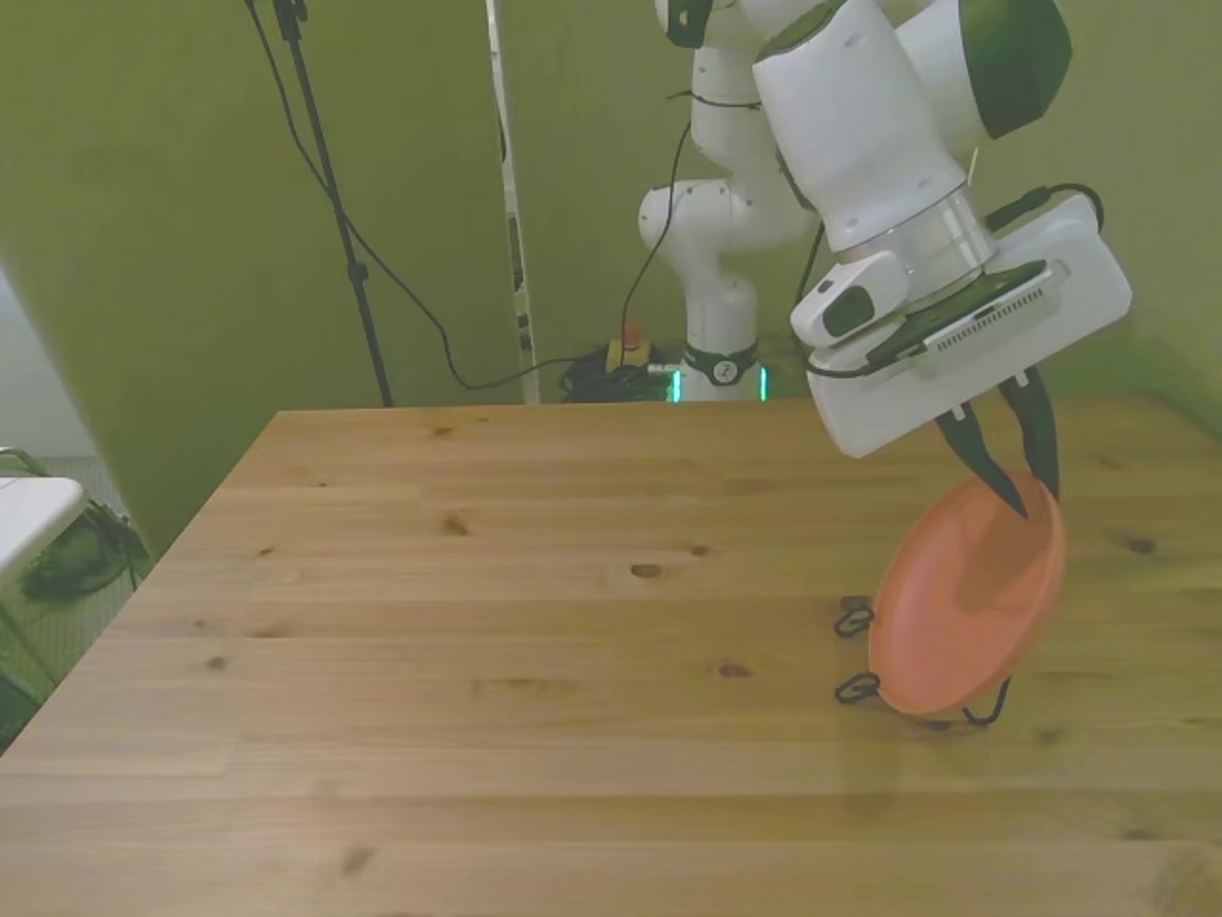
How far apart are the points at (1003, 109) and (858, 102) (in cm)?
12.5
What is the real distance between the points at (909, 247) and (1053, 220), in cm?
9.5
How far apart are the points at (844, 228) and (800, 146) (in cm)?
5.5
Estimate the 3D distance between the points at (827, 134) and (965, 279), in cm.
12.0
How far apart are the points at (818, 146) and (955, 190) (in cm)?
8.2
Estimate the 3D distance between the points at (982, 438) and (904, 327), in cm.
9.5
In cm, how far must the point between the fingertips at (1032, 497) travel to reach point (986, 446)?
5.7
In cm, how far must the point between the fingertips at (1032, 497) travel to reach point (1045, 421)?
5.8
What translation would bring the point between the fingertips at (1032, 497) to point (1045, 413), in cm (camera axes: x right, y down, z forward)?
-0.7, -5.6, -2.7
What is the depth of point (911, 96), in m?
0.408
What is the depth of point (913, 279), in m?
0.432
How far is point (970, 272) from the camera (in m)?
0.444
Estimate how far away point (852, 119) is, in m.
0.408
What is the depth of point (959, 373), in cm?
46.7
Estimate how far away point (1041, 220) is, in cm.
44.8
